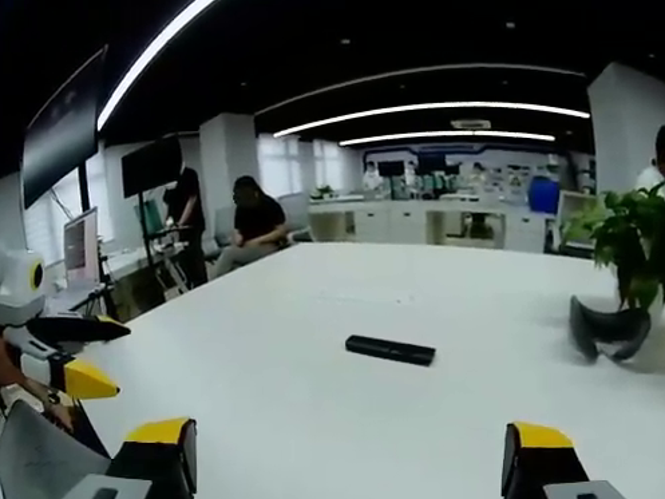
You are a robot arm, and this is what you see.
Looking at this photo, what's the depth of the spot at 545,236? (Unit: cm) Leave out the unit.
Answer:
195.6
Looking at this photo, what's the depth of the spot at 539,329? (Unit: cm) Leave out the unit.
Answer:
40.9
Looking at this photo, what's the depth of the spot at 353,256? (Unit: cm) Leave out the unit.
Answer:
105.0
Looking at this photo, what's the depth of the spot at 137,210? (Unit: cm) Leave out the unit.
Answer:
169.6
